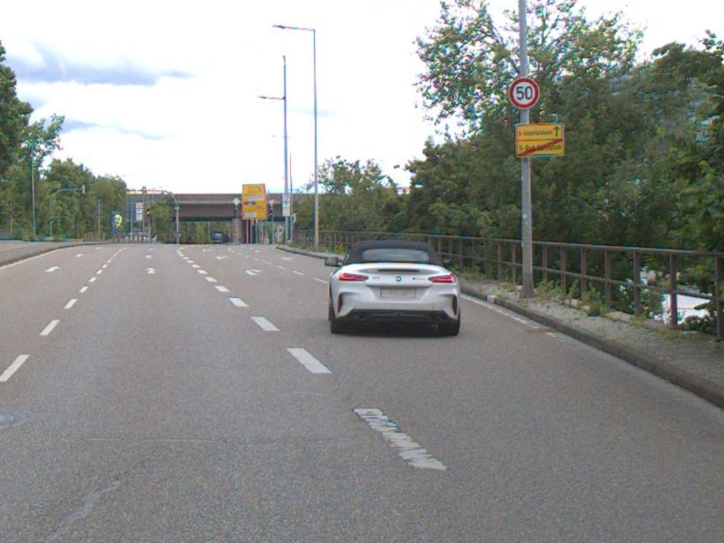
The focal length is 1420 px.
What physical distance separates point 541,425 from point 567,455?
5.14 feet

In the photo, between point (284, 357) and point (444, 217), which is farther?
point (444, 217)

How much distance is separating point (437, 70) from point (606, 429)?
94.6 ft

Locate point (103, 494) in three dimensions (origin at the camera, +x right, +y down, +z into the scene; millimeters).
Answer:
(-1465, 1203, 8013)

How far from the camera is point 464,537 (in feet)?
23.6

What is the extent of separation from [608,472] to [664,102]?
103ft

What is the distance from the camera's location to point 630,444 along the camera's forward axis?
10.5 meters

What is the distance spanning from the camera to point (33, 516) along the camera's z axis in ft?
24.2

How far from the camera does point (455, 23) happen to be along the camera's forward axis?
38357 mm

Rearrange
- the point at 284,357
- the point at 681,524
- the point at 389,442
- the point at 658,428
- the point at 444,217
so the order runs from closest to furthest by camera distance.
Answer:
the point at 681,524 → the point at 389,442 → the point at 658,428 → the point at 284,357 → the point at 444,217

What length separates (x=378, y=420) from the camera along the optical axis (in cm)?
1143

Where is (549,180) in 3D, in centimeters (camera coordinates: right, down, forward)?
(470, -219, 3628)

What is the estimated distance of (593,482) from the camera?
8859mm

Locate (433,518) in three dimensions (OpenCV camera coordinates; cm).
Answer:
(37, 124, 758)

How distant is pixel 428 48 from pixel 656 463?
3017 cm

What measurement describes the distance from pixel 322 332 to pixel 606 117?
67.4ft

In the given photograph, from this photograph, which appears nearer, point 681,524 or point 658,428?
point 681,524

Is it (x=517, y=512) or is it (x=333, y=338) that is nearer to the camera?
(x=517, y=512)

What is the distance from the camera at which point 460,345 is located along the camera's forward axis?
62.2 feet

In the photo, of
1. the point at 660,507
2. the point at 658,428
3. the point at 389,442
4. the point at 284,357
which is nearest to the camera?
the point at 660,507

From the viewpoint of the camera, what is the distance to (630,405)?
42.1 feet

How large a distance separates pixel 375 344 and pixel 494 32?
21.0 meters

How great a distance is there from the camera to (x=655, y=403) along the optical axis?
1303 cm
